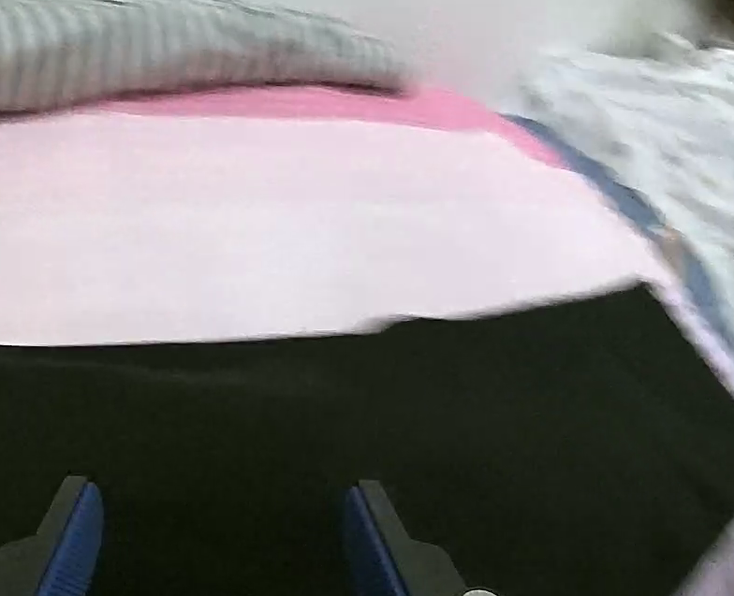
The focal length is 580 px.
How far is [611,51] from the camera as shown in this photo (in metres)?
1.050

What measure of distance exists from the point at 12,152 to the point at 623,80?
3.271ft

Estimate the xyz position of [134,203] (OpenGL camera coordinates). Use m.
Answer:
(-0.133, 0.057, -0.315)

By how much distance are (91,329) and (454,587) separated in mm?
206

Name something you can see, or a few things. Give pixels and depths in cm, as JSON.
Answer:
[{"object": "black pants", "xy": [217, 437], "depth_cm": 21.4}]

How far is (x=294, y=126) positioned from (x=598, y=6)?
2.664 ft

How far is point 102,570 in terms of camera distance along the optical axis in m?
0.156

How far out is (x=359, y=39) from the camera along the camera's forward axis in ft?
1.844

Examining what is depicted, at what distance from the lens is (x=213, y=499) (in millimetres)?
194

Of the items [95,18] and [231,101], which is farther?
[231,101]

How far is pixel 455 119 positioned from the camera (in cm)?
62.2

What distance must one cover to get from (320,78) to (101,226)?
0.333 m

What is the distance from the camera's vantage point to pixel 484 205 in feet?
1.557

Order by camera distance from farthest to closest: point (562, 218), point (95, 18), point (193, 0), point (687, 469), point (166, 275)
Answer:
point (562, 218)
point (193, 0)
point (95, 18)
point (687, 469)
point (166, 275)

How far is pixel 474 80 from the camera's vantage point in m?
0.871

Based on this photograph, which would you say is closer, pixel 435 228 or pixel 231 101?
pixel 435 228

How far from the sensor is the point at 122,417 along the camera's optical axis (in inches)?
7.98

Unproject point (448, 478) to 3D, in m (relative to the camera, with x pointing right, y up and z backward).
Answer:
(0.038, -0.077, -0.242)
